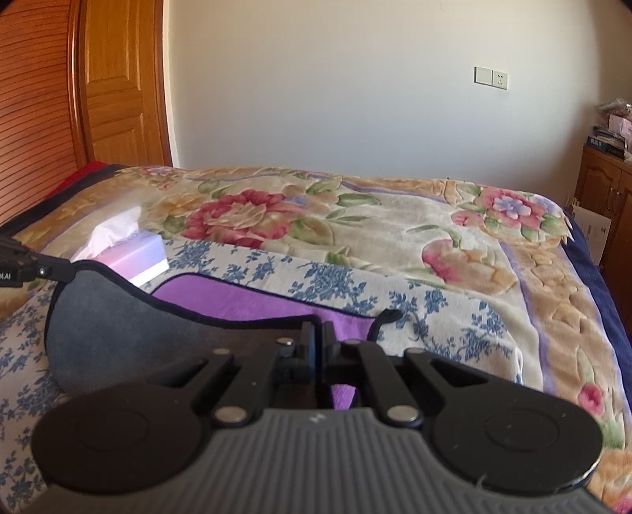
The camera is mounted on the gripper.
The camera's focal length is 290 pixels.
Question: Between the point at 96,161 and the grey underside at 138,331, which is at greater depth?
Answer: the point at 96,161

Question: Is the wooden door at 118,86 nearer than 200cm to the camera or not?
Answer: yes

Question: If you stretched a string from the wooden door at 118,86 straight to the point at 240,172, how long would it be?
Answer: about 119.2cm

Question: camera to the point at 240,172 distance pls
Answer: about 81.4cm

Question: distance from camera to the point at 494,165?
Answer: about 118.7cm

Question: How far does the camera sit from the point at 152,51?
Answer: about 125.2cm

